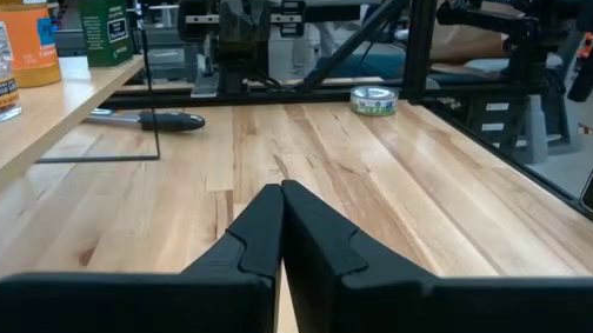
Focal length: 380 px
Would the green-lidded spice jar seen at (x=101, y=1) sit on the right once the photo is rotated through 180 degrees?
A. no
B. yes
B. yes
To reach the green-lidded spice jar from the image centre, should the gripper move away from or towards the image's left edge?
A. away from
B. towards
B. towards
